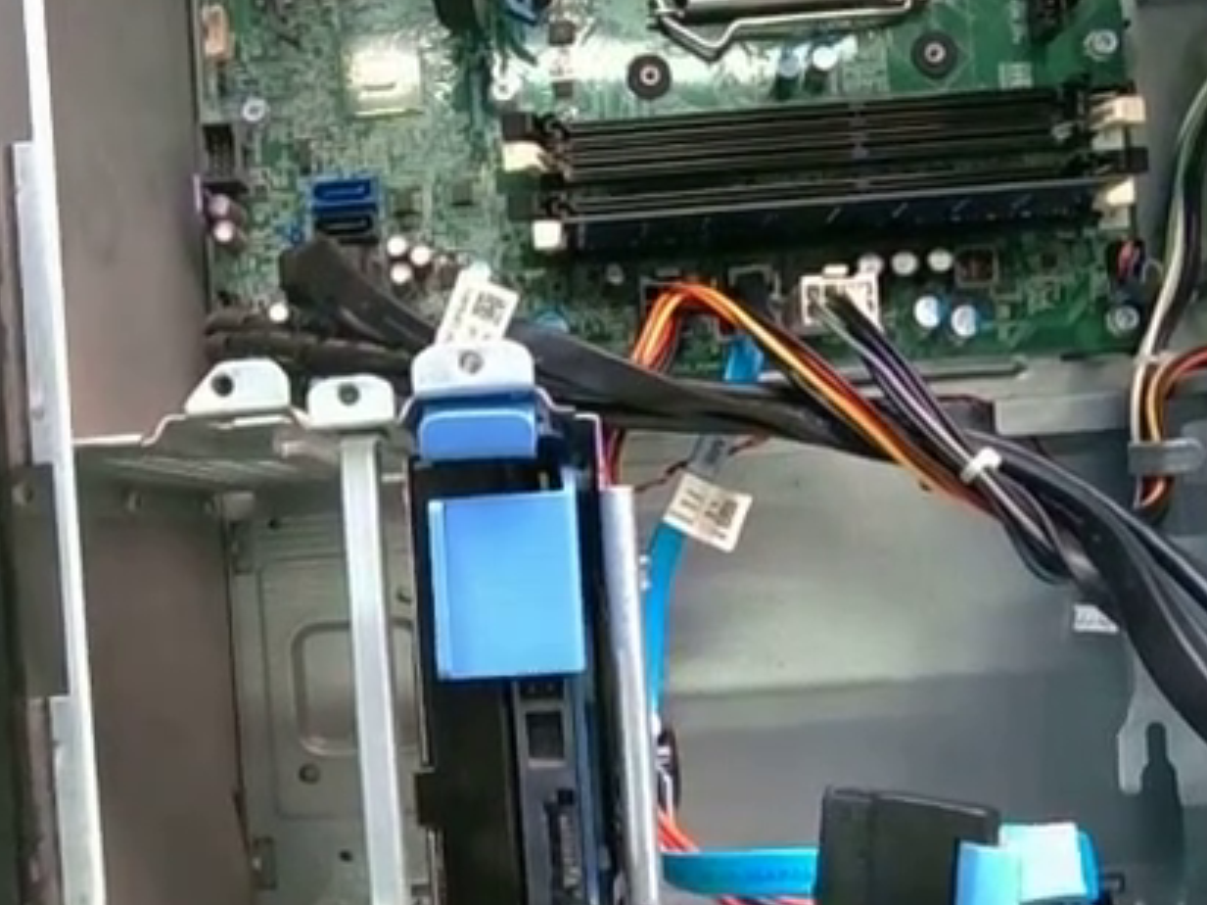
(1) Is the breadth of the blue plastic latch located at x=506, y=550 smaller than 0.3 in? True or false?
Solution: false
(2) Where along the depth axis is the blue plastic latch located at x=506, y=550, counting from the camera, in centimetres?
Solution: about 16.6 cm
